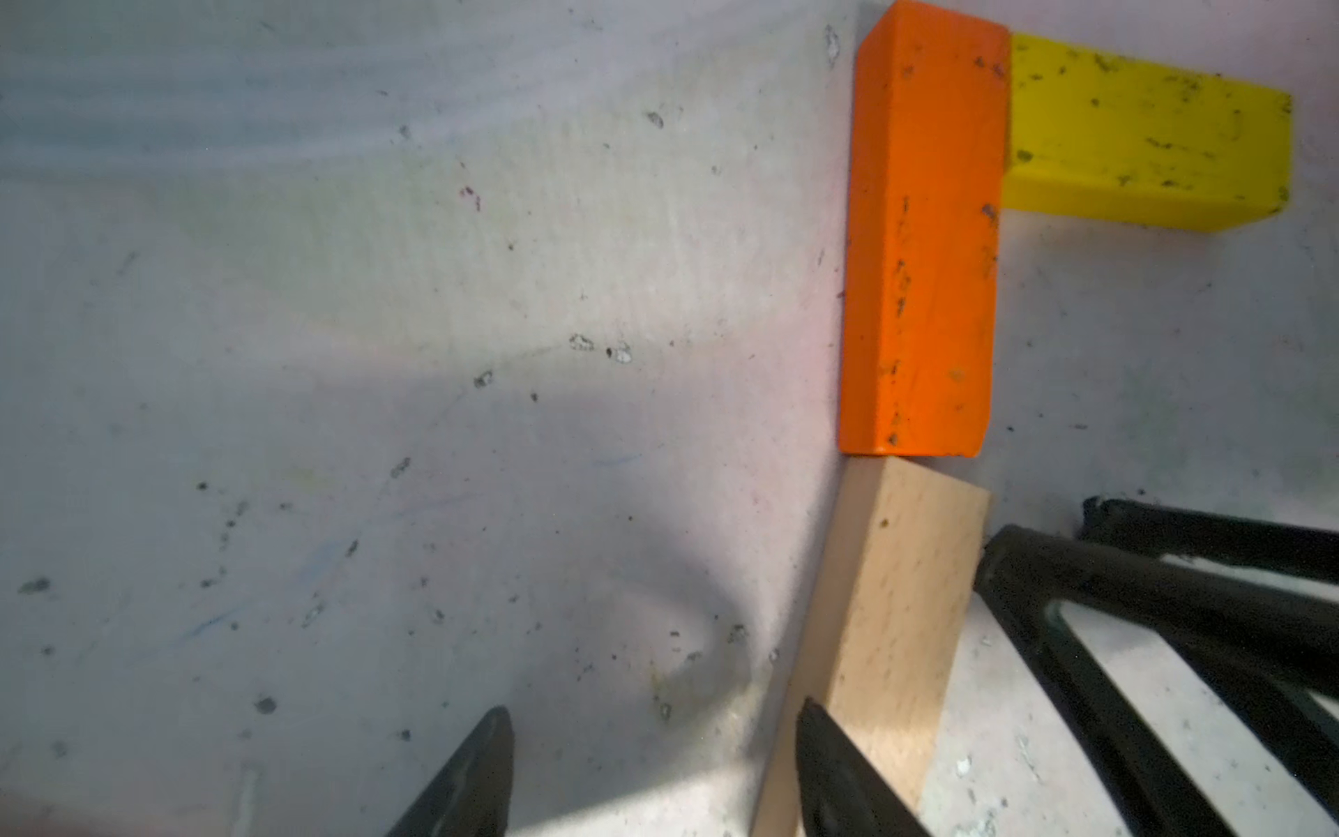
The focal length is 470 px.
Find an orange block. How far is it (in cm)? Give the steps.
Location: (932, 62)
Edge pixels: (848, 225), (997, 233)
Size in pixels = √((997 − 848)² + (233 − 225)²) = 149 px
True size ≈ 3.0 cm
Distance from the camera = focal length × true size ÷ size in pixels = 470 × 3.0 ÷ 149 = 9.5 cm
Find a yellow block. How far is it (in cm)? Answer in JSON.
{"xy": [1137, 141], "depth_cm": 10.7}
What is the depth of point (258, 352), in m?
0.082
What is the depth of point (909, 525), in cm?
9.5
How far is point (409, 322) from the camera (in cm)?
8.7
